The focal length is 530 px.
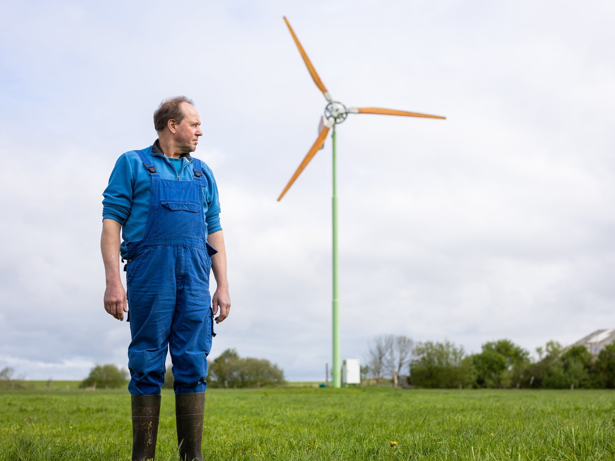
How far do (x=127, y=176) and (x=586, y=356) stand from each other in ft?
178

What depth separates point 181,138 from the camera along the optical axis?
152 inches

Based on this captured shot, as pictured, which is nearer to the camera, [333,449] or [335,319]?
[333,449]

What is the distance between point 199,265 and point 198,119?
110 centimetres

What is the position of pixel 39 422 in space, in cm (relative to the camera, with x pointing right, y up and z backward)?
(-358, -256, -715)

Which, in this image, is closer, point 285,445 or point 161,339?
point 161,339

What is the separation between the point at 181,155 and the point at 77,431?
12.3 ft

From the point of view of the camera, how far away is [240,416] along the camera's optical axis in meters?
7.61

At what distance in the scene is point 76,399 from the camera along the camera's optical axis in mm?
14137

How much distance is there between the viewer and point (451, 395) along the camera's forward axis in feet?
56.2

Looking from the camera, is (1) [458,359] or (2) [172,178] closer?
(2) [172,178]

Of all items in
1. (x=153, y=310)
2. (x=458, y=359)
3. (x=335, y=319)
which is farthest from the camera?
(x=458, y=359)

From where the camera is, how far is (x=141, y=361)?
342cm

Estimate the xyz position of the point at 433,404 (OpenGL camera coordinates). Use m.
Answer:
(2.30, -3.18, -9.70)

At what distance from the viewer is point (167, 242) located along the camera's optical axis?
351cm

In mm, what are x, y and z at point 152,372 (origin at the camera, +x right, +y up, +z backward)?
(-1014, -930, -3475)

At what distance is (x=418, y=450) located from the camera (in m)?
3.57

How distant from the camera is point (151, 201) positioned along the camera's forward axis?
360 cm

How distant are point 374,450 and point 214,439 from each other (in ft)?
6.06

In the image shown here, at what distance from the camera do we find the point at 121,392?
26708mm

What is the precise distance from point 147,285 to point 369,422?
3521 mm

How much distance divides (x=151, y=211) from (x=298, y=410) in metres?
6.01

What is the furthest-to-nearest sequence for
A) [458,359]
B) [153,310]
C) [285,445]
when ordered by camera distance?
1. [458,359]
2. [285,445]
3. [153,310]
